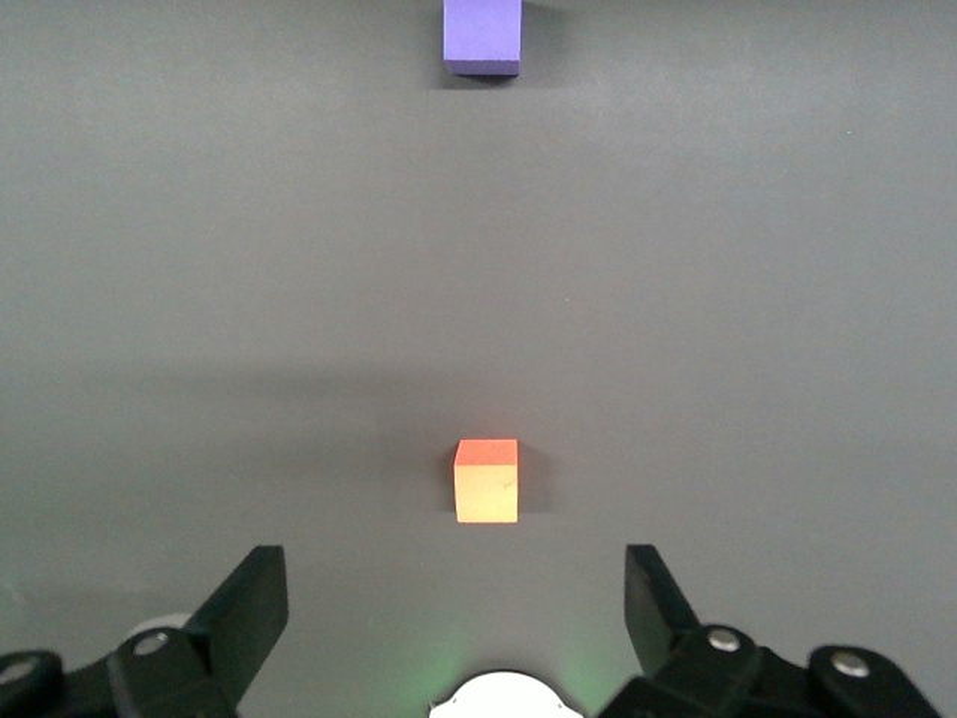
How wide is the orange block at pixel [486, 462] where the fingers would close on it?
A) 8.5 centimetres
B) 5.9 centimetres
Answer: B) 5.9 centimetres
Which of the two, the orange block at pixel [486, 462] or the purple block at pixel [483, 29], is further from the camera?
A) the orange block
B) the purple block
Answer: A) the orange block
